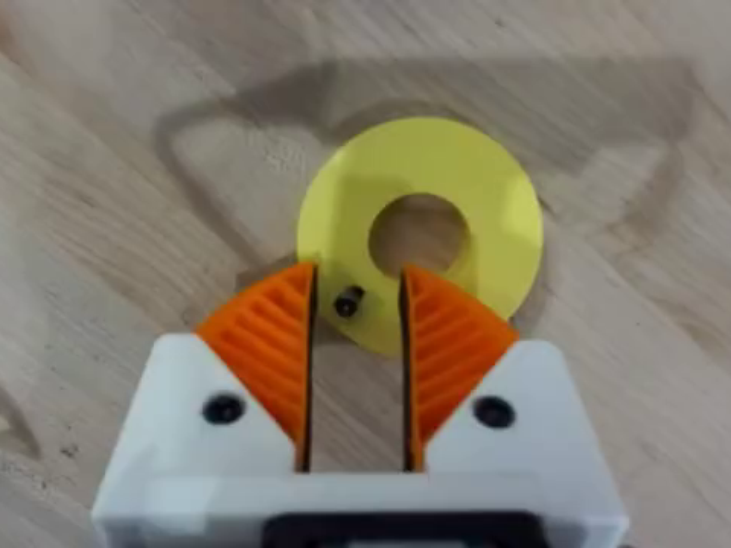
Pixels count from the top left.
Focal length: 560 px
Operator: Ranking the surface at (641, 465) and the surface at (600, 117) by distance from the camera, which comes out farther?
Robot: the surface at (641, 465)
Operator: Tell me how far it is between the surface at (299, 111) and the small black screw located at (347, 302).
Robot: 7.4 cm
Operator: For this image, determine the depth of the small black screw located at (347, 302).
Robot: 20.7 cm
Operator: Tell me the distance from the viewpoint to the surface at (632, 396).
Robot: 23.9 cm
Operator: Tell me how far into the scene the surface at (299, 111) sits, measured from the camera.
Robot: 20.9 cm
